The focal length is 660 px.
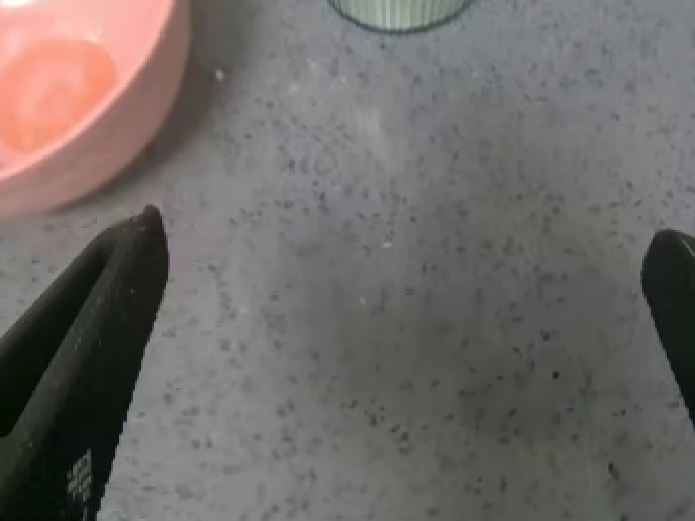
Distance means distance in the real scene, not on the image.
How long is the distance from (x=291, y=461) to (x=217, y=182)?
4.02 inches

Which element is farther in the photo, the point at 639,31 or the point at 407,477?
the point at 639,31

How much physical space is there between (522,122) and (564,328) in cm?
7.7

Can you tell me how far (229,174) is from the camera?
24.1 centimetres

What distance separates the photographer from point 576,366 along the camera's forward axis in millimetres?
211

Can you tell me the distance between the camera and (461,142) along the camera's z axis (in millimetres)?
238

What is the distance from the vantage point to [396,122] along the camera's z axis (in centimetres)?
24.3

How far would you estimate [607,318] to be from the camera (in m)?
0.214

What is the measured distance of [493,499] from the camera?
0.652ft

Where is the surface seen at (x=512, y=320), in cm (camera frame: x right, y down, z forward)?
(5.4, 2.0, 21.6)

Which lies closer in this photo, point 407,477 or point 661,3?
point 407,477

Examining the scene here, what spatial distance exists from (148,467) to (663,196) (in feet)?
0.640

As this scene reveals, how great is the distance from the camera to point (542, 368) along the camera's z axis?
211 millimetres

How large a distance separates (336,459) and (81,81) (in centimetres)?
17.6

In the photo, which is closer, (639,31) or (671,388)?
(671,388)

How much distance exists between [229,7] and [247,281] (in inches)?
4.63

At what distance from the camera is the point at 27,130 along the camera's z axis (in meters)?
0.257

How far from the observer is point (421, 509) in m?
0.199

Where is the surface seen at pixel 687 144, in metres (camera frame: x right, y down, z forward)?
(0.121, -0.041, 0.232)

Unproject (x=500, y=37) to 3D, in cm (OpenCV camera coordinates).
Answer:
(5.9, -8.5, 25.3)

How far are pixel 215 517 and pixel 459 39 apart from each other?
0.633 feet
